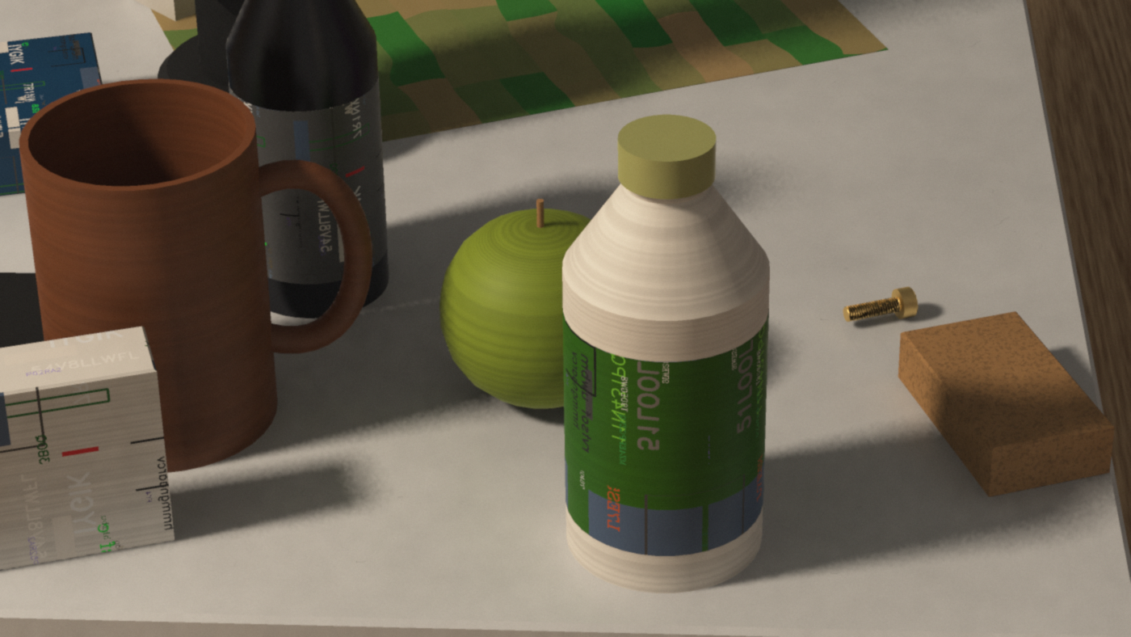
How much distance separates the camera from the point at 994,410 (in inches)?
38.15

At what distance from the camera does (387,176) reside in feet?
3.785

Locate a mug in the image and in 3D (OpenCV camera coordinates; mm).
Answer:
[177,248], at (-127, -23, 935)

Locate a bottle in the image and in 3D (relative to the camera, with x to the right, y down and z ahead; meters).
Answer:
[665, 371], at (0.031, 0.016, 0.873)

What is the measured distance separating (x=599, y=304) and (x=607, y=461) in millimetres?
57

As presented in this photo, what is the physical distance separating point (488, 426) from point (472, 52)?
0.290 meters

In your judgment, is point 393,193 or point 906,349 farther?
point 393,193

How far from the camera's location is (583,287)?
875 millimetres

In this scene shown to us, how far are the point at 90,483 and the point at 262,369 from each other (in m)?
0.087

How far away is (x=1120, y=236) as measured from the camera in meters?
2.667

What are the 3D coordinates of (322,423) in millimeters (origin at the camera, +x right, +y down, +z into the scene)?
(-86, 37, 1003)

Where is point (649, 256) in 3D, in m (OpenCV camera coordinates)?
(0.025, -0.019, 0.864)

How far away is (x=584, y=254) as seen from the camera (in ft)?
2.886

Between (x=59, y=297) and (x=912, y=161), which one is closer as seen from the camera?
(x=59, y=297)

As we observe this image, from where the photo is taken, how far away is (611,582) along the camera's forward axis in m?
0.923

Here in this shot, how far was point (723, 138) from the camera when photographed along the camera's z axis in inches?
46.35

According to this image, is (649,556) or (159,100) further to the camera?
(159,100)

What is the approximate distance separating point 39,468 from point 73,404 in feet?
0.084

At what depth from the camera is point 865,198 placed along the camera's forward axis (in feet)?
3.720
